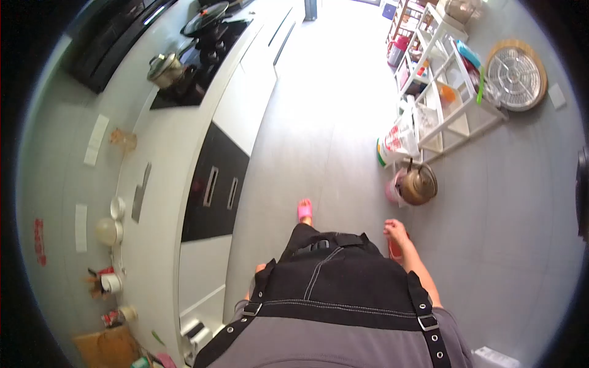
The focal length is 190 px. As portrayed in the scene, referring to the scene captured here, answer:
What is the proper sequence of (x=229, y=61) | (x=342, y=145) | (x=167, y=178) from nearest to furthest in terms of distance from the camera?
1. (x=167, y=178)
2. (x=229, y=61)
3. (x=342, y=145)

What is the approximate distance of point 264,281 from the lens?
27.3 centimetres

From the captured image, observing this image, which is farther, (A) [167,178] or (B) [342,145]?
(B) [342,145]

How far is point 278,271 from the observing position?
28.9 cm

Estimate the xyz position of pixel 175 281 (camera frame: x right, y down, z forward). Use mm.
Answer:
(-578, 395, 635)

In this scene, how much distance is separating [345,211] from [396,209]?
1.423 ft

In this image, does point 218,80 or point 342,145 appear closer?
point 218,80

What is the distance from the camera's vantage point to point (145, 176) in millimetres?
662

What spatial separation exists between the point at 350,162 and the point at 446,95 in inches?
35.59

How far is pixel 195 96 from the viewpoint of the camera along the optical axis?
0.73 metres

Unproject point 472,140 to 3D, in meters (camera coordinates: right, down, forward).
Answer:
(0.978, -0.310, 0.729)

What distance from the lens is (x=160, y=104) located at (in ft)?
2.29

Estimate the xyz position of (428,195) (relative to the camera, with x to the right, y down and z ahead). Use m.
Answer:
(0.752, 0.010, 0.963)

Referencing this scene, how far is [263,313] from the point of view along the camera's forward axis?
21.6cm

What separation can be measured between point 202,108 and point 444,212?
60.50 inches

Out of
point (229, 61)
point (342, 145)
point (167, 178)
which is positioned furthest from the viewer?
point (342, 145)

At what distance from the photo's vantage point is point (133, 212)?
0.66 m

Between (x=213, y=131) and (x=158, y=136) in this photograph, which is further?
(x=213, y=131)

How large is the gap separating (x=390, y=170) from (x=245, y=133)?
46.68 inches

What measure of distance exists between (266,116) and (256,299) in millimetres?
1505

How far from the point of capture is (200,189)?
43.66 inches

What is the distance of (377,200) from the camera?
142.9 centimetres

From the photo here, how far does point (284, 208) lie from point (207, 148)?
702 mm
